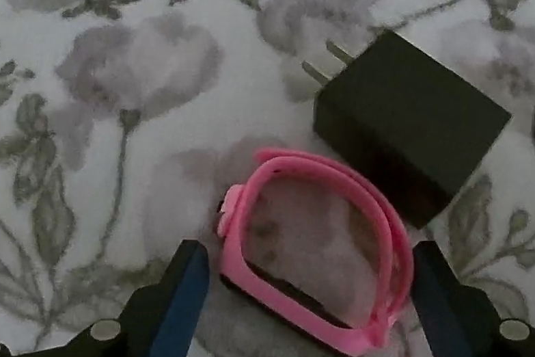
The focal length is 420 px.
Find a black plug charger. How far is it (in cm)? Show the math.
Position in the image: (410, 117)
Opposite edges: (335, 74), (470, 176)
Size in pixels = √((470 - 335)² + (176 - 74)²) = 169 px
Actual size ≈ 5.1 cm
Depth = focal length · actual size / size in pixels = 420 · 5.1 / 169 = 12.7 cm
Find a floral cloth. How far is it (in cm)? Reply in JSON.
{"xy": [102, 14], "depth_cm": 16.1}
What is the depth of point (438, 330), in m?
0.091
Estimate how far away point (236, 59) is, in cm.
15.6
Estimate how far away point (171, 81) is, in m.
0.151
